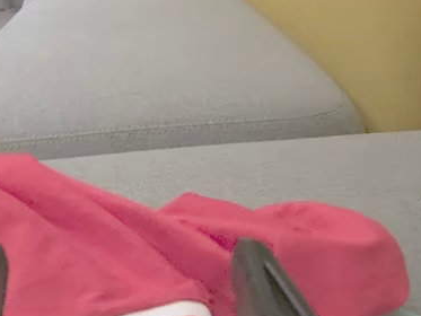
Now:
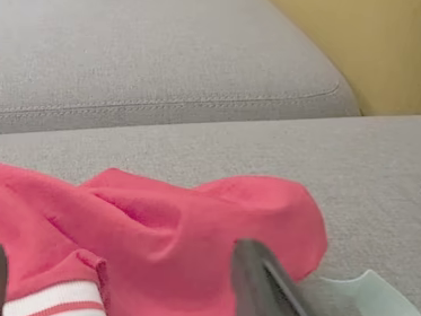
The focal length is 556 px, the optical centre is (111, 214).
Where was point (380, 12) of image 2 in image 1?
[379, 32]
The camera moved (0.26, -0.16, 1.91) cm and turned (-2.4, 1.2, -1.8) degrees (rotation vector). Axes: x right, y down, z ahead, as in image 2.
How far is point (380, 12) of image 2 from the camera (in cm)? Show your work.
Same point in image 1: (379, 32)
Lens distortion: small
Without the rotation = (379, 32) rotated by (2.4, -1.2, 1.8) degrees = (374, 16)
Parallax in x = 374 - 380 = -6 px, too small to triangulate
Depth ~ 59.8 cm
